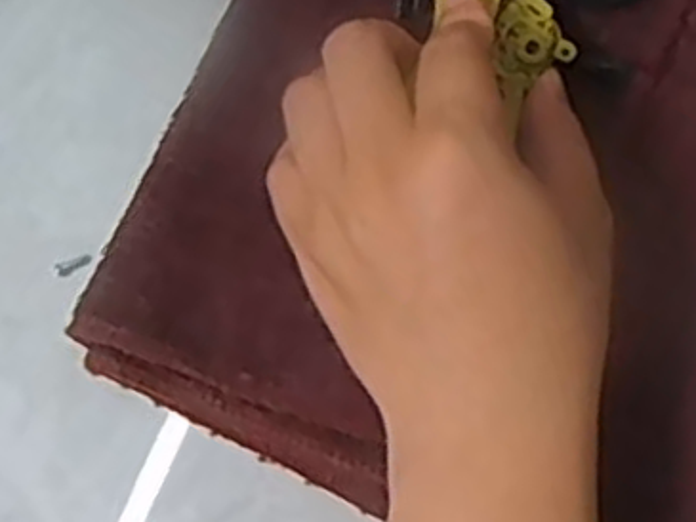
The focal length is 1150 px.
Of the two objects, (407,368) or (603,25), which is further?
(603,25)

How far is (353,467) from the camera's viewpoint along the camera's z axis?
0.32 m

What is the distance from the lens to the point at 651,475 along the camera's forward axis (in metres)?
0.32

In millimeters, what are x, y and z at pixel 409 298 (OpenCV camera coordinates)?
(15, 9, 284)

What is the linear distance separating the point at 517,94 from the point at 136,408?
14.0 centimetres

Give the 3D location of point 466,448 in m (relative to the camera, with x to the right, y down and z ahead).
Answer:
(0.028, 0.044, 0.280)

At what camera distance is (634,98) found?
0.35 metres

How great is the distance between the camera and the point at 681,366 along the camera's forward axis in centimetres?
32.5

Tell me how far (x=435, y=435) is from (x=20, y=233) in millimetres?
137

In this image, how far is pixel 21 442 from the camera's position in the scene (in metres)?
0.33

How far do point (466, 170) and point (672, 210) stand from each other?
0.300 feet

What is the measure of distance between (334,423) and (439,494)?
0.05 meters

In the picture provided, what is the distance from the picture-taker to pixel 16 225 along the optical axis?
338 mm

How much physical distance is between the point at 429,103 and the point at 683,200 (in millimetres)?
98

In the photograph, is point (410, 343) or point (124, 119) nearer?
point (410, 343)

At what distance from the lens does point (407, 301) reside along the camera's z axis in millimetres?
285

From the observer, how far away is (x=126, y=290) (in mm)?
320

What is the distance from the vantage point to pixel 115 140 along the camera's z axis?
342 mm

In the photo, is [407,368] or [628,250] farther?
[628,250]

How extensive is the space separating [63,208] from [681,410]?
0.604ft

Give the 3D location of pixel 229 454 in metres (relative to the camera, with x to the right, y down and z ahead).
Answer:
(-0.033, 0.054, 0.331)
